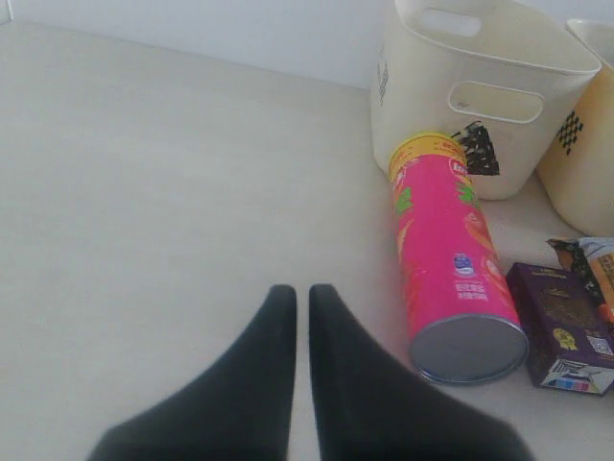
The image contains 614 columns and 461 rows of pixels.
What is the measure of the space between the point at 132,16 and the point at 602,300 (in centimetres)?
62.0

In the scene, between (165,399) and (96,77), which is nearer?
(165,399)

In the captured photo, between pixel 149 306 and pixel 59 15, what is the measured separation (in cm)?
51.9

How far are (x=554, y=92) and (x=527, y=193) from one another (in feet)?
0.474

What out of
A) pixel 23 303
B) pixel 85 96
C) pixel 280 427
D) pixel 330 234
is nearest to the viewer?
pixel 280 427

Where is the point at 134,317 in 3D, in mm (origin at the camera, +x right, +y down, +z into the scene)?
(-110, 70, 306)

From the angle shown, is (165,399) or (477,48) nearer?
(165,399)

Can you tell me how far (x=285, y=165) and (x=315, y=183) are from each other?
0.126 feet

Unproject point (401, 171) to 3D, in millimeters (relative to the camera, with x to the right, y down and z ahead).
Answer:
(81, -32, 400)

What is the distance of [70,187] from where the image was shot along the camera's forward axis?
0.394 meters

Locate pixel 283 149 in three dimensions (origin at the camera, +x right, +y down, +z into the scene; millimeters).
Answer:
(-23, -63, 497)

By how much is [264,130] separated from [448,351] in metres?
0.321

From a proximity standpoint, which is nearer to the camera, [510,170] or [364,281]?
[364,281]

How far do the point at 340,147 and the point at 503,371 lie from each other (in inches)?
11.57

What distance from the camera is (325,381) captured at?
2.73 inches

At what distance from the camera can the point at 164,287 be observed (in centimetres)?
32.8

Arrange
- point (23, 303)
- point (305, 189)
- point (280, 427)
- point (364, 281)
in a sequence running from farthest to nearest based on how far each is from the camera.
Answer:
point (305, 189), point (364, 281), point (23, 303), point (280, 427)

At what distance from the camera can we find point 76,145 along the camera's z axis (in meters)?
0.442

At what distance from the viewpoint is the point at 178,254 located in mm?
355

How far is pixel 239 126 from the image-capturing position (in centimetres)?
52.0

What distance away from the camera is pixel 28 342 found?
0.281 metres

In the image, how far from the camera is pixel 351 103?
61.6 centimetres

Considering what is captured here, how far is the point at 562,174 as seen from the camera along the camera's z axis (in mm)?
487
